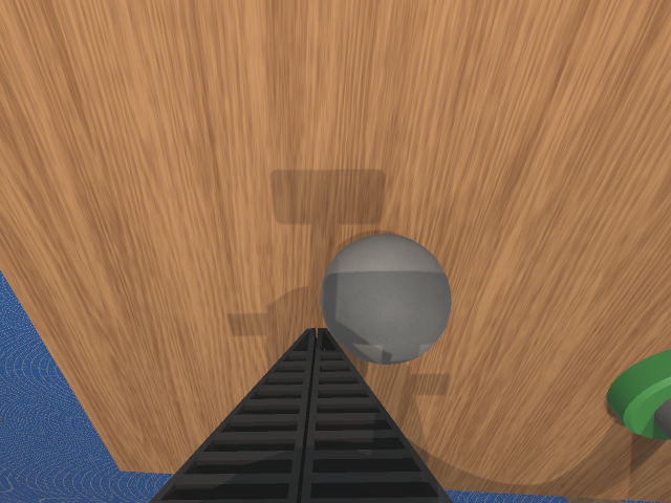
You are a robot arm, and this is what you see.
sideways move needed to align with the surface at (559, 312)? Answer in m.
0.160 metres to the right, approximately.
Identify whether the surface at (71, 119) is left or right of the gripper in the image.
Going by the photo, left.
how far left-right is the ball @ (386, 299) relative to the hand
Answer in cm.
Just about 2.9 centimetres to the right.
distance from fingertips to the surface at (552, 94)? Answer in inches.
Around 6.1 inches, I'd say.
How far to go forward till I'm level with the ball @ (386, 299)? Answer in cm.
Looks like 0.7 centimetres.
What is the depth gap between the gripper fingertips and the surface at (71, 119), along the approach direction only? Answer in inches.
That'd be 2.8 inches.
